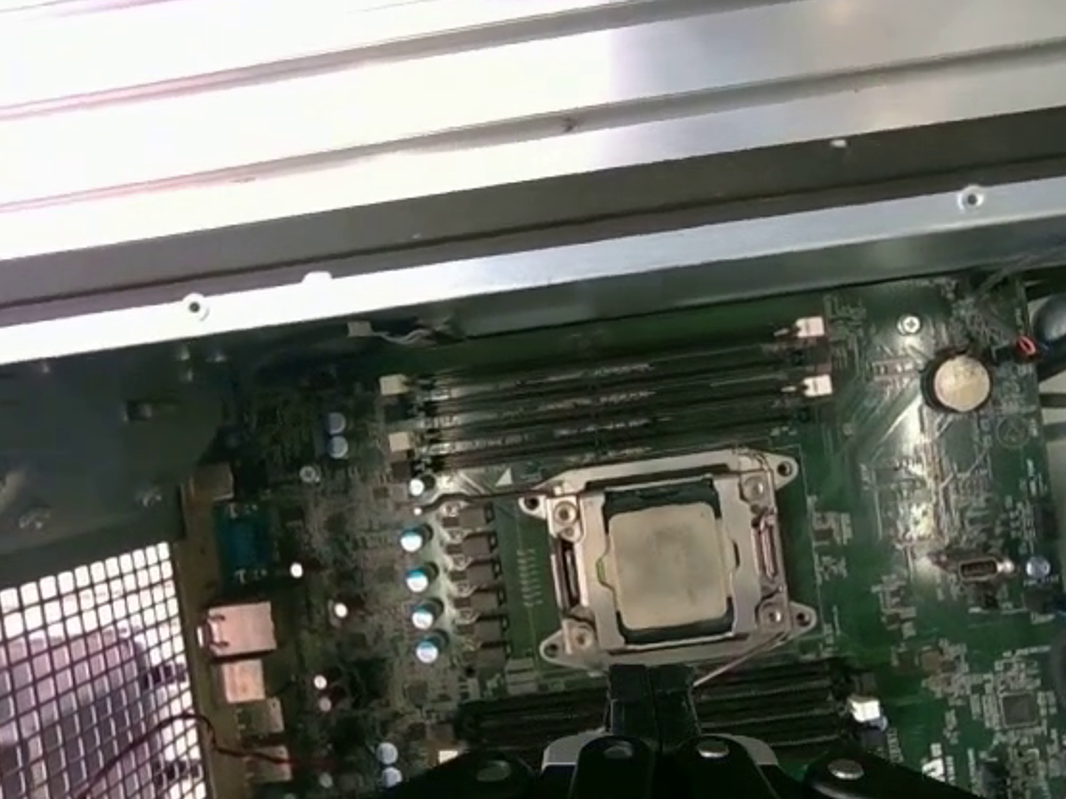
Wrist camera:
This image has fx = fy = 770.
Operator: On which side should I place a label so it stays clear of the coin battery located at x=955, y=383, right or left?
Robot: left
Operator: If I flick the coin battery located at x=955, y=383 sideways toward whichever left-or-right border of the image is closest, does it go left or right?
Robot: right
